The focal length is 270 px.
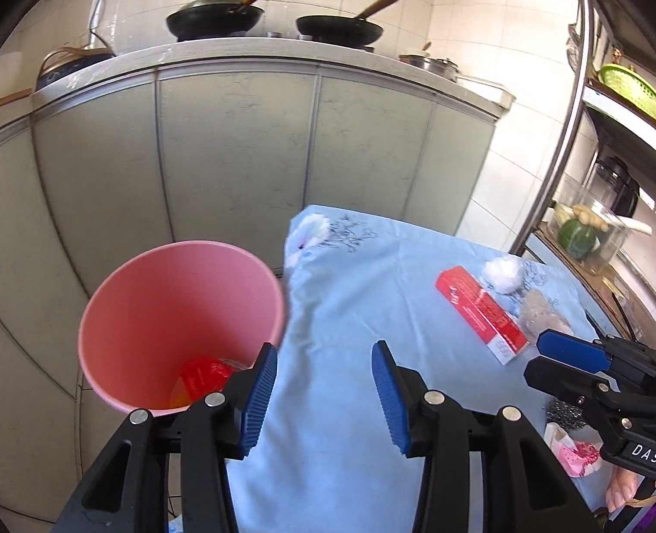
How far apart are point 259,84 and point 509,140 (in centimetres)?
93.7

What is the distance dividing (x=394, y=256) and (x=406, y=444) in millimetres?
304

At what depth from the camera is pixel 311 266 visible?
0.990ft

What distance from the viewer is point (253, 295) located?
30.9 centimetres

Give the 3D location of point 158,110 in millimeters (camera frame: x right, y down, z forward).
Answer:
(-391, -370, 451)

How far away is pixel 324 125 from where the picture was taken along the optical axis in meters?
0.651

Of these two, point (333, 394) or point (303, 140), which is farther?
point (303, 140)

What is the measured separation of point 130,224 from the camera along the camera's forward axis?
58.6cm

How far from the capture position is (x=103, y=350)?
196mm

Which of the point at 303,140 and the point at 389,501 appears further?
the point at 303,140

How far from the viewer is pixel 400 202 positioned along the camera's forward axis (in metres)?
0.937

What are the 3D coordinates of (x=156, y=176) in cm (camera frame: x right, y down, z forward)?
(-43.3, -23.5, 54.9)

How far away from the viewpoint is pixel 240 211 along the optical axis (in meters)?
0.724

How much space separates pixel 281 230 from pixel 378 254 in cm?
53.2

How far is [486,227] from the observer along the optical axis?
1.030m

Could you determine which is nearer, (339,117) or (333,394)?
(333,394)

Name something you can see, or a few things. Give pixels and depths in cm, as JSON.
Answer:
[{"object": "pink bin", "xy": [176, 299], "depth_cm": 32.2}]

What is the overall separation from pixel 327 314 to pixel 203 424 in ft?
0.670
